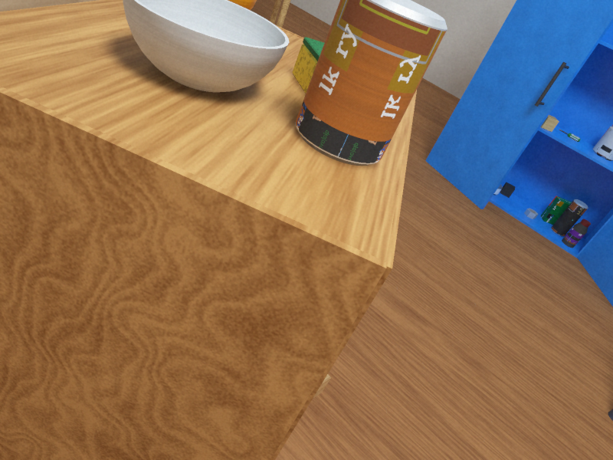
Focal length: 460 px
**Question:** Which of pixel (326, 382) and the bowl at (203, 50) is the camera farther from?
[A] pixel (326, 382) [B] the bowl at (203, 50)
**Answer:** A

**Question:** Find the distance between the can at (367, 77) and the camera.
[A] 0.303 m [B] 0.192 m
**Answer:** A

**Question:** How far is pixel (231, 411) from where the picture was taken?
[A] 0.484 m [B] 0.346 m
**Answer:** B

